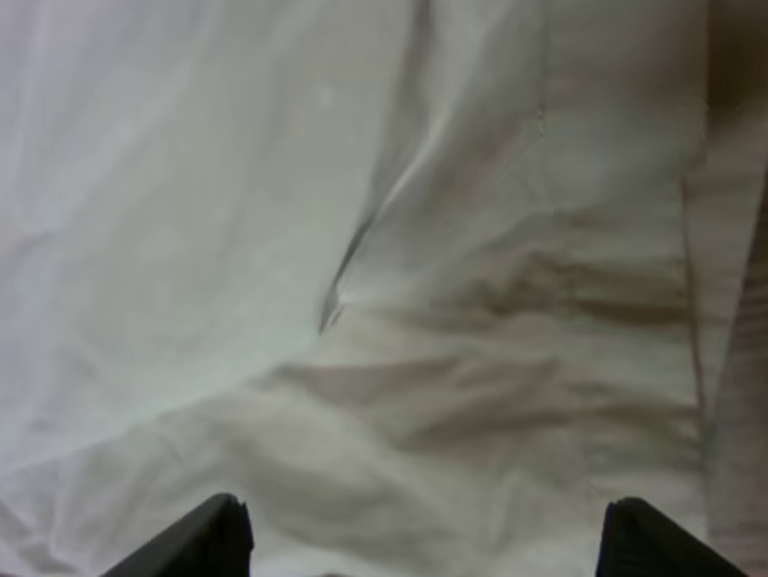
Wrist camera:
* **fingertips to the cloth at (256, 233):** 87 millimeters
